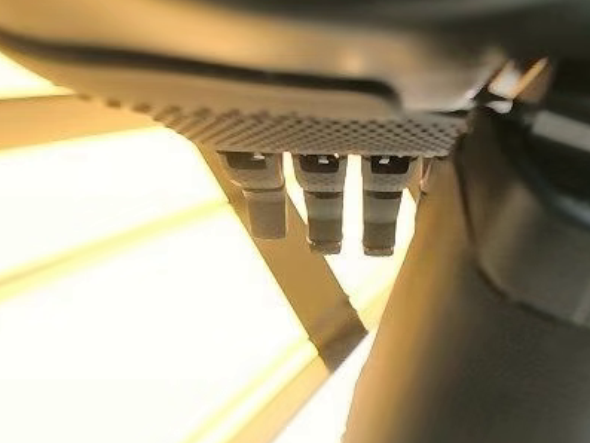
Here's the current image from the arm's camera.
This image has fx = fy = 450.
The photo places the spot at <201, 103> at a depth of 71mm.
The spot at <219, 140> has a depth from the camera of 87mm.
The real-world distance between the spot at <219, 140> and the spot at <275, 306> is approximately 664mm.
The front-to-back separation from the spot at <268, 165> back to the spot at <237, 254> is 598mm.
